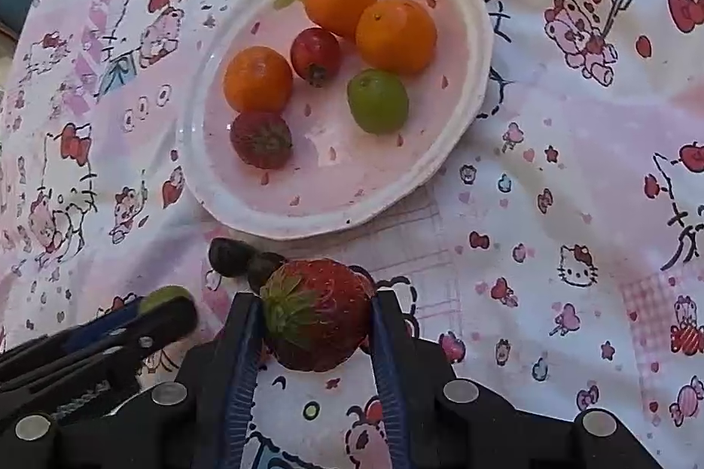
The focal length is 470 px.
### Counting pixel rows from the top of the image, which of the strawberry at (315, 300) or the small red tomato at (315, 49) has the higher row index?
the strawberry

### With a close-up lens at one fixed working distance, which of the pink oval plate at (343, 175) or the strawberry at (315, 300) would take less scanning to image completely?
the strawberry

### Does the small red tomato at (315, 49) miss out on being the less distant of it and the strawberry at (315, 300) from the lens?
yes

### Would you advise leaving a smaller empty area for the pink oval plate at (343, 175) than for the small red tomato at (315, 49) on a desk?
no

